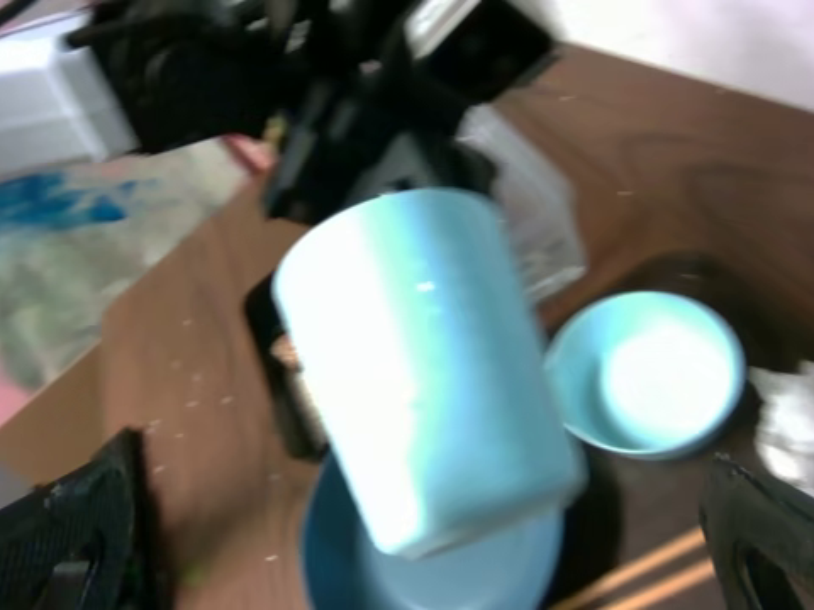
In the gripper's camera frame, the direction toward the blue dish at [489, 575] is down.
Counting only the direction the gripper points, the blue dish at [489, 575] is ahead of the jaw tips by 19.2 cm.
The straight-line distance between the gripper tips and the small light-blue bowl at [643, 365] is 35.7 cm.
Aligning the TCP with the blue dish at [489, 575] requires a shift to the right.
